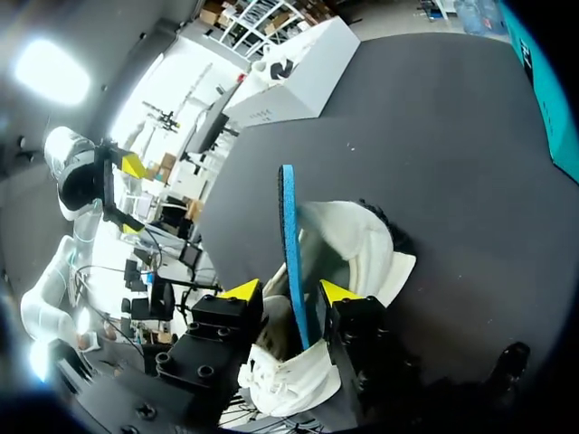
| the point at (132, 156) depth (from camera) | 17.8 cm. |
| closer one (the point at (179, 67), the point at (213, 306)) | The point at (213, 306). |
| the point at (169, 108) observed depth | 313.2 cm. |
| camera range to the point at (204, 101) | 355.7 cm. |
| the point at (445, 263) distance from viewpoint | 13.2 cm. |
| the point at (340, 189) depth | 25.1 cm. |
